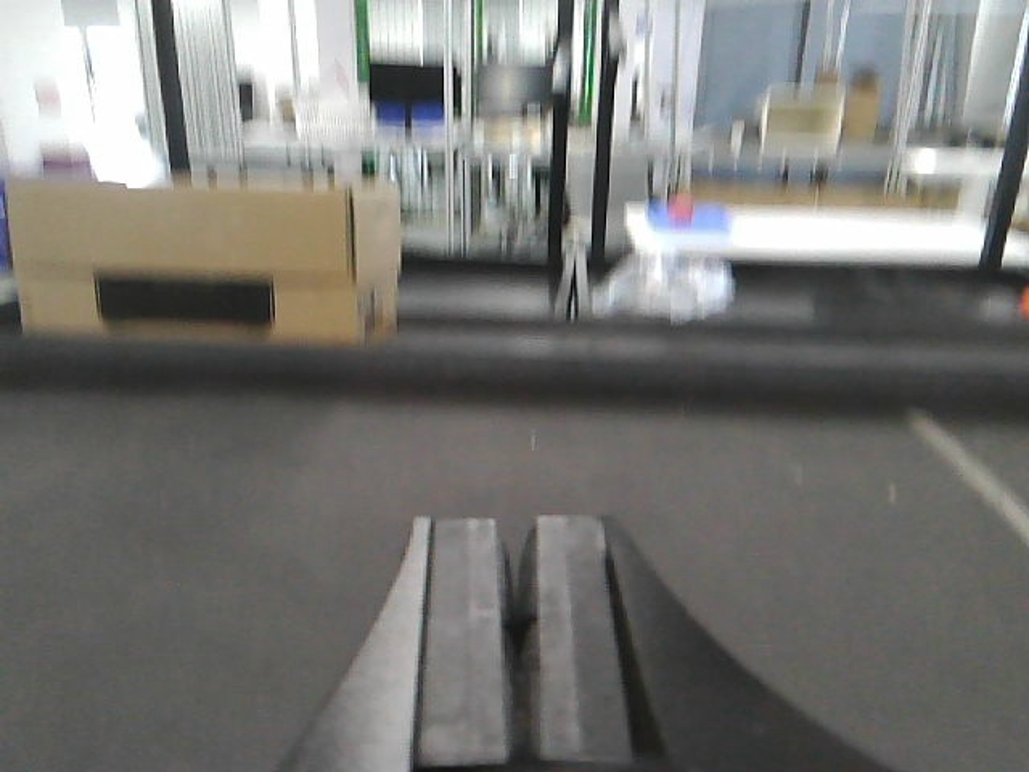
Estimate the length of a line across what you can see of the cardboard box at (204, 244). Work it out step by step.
True size ≈ 19.1 cm
Opposite edges: (204, 333), (205, 188)
Apparent size = √((205 − 204)² + (333 − 188)²) = 145 px
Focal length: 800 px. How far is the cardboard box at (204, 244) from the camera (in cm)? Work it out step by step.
Depth = focal length × true size ÷ apparent size = 800 × 19.1 ÷ 145 = 105.4 cm
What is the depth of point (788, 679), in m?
0.599
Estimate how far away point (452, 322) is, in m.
1.240
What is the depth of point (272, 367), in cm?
106.1
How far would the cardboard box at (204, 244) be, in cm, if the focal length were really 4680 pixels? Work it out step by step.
Depth = focal length × true size ÷ apparent size = 4680 × 19.1 ÷ 145 = 616.5 cm
